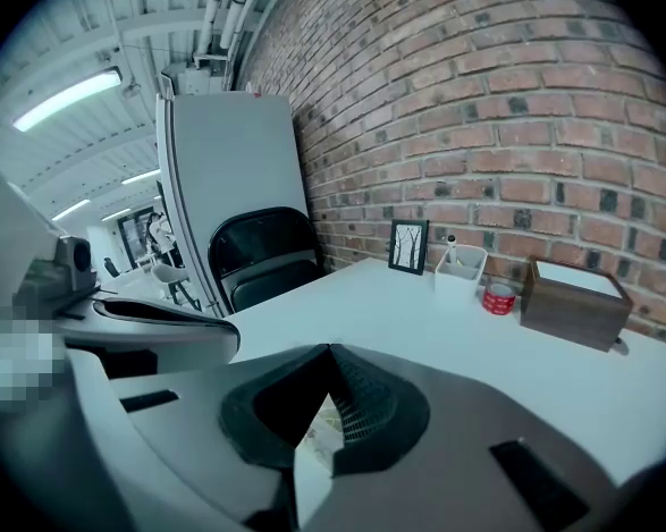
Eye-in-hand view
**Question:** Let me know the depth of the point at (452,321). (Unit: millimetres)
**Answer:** 271 millimetres

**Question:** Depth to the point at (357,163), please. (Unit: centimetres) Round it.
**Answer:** 53 centimetres

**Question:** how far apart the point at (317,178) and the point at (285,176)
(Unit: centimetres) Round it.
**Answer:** 15 centimetres

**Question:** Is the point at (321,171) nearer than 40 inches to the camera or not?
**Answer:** Yes

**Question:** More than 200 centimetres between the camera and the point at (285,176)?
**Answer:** No

